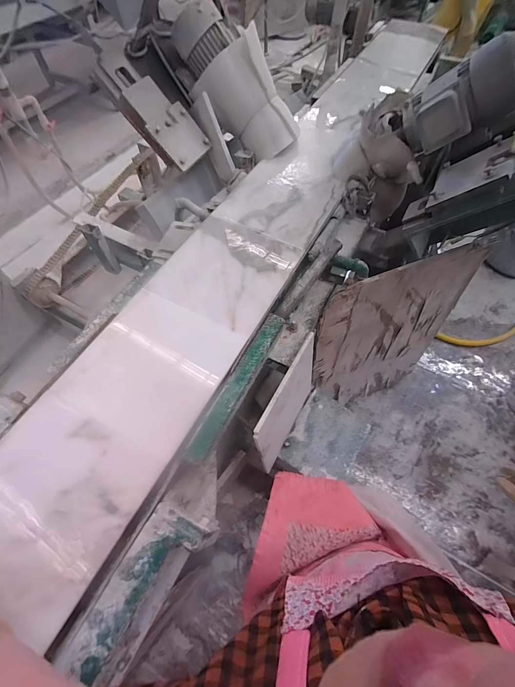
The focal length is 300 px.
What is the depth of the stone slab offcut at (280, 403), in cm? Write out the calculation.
Edge pixels: (314, 334), (255, 449)
Actual size ≈ 35.6 cm
Size in pixels = √((314 − 255)² + (449 − 334)²) = 129 px
Depth = focal length × actual size / size in pixels = 300 × 35.6 / 129 = 82.8 cm
